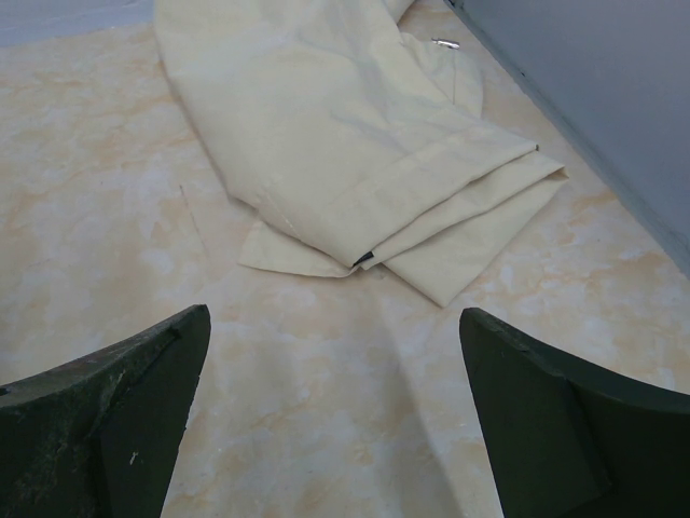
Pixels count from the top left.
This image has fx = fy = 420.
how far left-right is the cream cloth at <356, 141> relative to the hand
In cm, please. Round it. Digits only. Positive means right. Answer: 1
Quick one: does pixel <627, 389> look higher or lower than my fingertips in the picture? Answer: lower
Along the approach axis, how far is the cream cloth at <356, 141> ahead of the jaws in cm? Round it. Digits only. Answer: 14
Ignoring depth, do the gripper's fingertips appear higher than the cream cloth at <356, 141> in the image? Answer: no
